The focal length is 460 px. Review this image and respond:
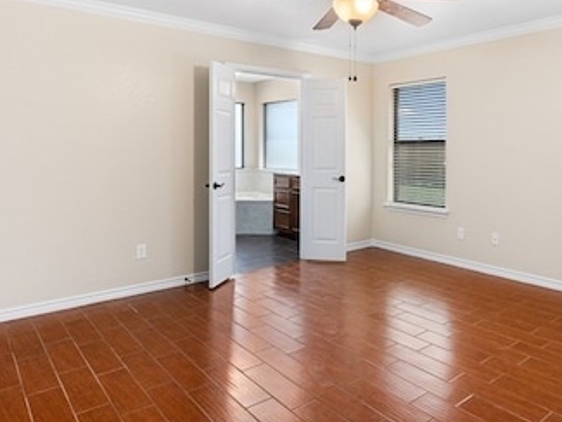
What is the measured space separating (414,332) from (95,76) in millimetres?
3366

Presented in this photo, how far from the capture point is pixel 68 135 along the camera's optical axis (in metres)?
4.17

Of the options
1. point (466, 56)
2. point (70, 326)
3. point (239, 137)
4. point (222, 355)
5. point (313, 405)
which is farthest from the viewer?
point (239, 137)

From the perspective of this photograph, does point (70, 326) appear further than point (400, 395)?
Yes

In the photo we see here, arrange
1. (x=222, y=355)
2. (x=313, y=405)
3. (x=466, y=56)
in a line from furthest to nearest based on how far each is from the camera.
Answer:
1. (x=466, y=56)
2. (x=222, y=355)
3. (x=313, y=405)

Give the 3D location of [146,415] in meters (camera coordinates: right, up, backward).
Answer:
(-0.63, -0.99, -2.62)

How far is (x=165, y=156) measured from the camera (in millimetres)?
4637

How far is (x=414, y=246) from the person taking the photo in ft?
18.5

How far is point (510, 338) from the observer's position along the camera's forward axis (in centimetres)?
319

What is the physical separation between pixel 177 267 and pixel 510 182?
3.41 m

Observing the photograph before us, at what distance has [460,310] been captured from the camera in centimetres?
376

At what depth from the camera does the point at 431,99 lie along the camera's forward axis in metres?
5.30

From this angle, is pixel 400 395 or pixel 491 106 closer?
pixel 400 395

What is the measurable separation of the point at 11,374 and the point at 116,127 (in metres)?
2.06

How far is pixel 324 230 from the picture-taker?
5594mm

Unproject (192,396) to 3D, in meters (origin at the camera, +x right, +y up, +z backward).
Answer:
(-0.43, -0.97, -2.76)

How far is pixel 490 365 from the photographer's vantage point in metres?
2.83

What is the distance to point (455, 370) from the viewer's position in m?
2.80

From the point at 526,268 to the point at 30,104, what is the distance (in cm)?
462

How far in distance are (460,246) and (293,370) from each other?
288 cm

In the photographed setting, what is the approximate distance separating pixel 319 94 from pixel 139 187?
2220mm

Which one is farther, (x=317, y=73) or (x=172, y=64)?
(x=317, y=73)

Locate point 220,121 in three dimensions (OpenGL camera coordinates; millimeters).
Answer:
(-560, 896, -4659)
